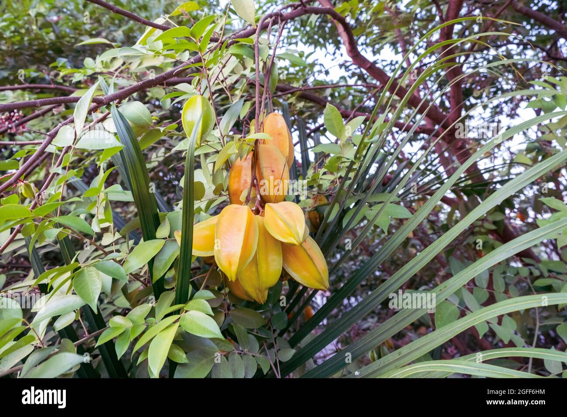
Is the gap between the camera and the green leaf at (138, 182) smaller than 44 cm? no
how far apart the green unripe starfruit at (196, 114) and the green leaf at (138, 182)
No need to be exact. roughly 12 cm
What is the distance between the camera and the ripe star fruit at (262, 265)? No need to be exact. roughly 62 cm
